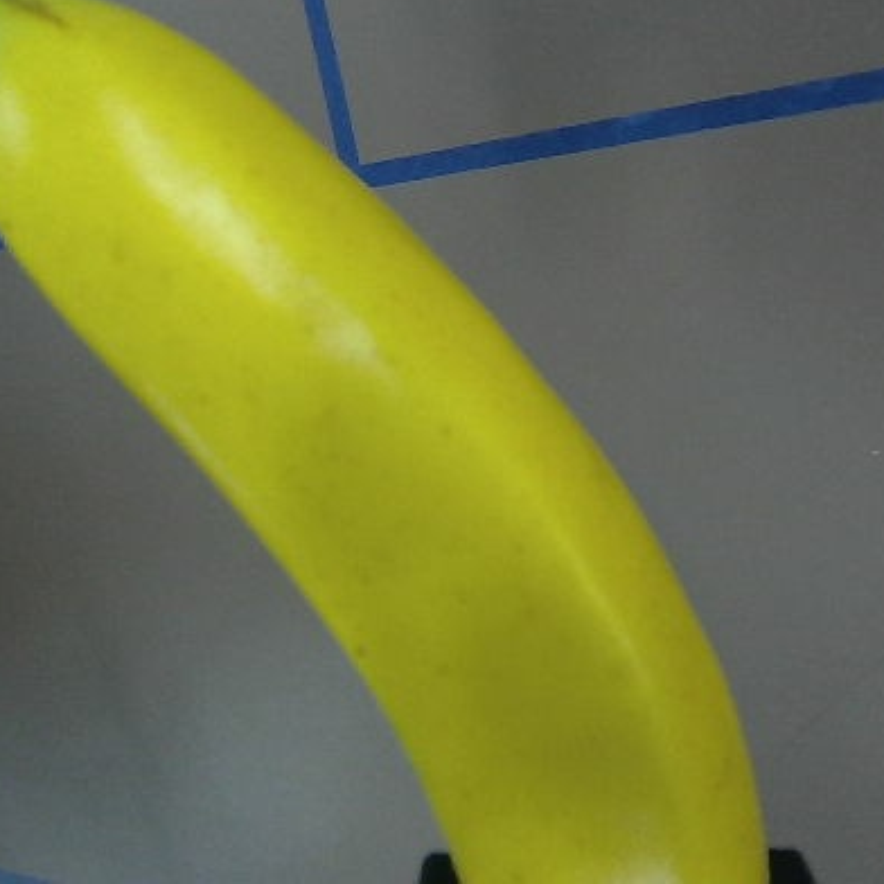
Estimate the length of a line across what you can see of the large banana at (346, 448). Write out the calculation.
Actual size ≈ 3.9 cm
Edges: (247, 520), (504, 336)
Size in pixels = √((504 − 247)² + (520 − 336)²) = 316 px
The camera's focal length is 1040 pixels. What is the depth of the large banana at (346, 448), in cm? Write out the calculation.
Depth = focal length × actual size / size in pixels = 1040 × 3.9 / 316 = 12.8 cm
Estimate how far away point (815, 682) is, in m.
0.394
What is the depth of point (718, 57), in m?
0.350
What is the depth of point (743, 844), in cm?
12.5
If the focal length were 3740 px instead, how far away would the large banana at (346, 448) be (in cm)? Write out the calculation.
Depth = focal length × actual size / size in pixels = 3740 × 3.9 / 316 = 46.2 cm
